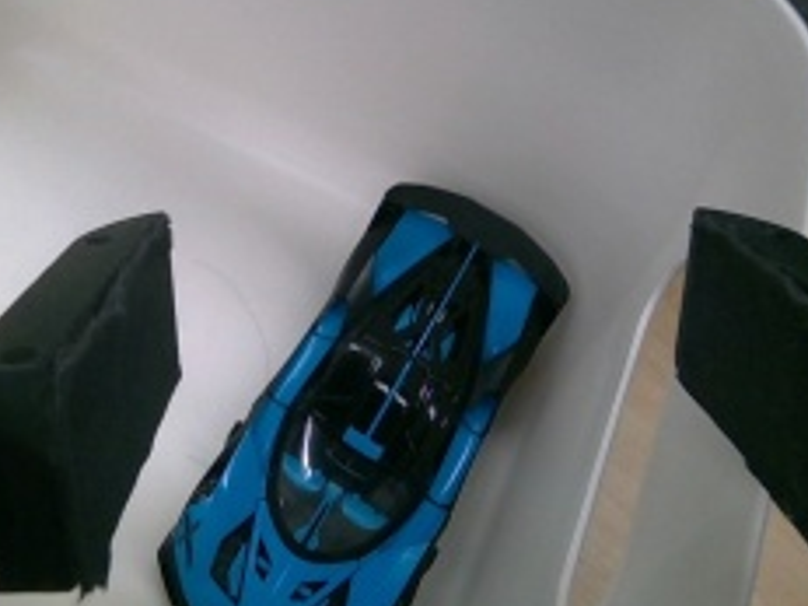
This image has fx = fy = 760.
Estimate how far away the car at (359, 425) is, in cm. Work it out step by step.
Real span ≈ 6.3 cm
Edges: (275, 375), (461, 487)
Apparent span = √((461 - 275)² + (487 - 375)²) = 217 px
Distance from the camera = focal length · real span / apparent span = 760 · 6.3 / 217 = 22.1 cm
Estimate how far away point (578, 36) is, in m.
0.198
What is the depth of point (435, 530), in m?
0.213
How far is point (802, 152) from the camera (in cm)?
13.6
